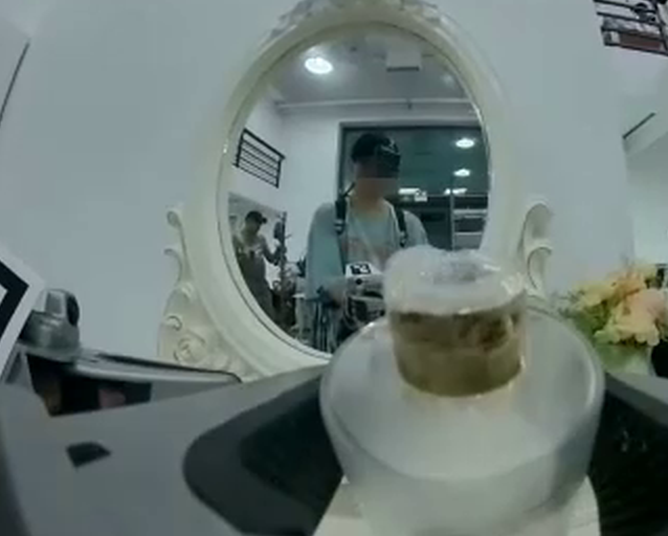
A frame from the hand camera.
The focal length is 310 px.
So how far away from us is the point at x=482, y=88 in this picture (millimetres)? 389
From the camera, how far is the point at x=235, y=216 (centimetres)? 56.9
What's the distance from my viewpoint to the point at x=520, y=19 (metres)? 0.389
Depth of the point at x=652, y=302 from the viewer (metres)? 0.266
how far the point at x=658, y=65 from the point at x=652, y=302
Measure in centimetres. 278.7
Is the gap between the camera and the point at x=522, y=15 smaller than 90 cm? yes
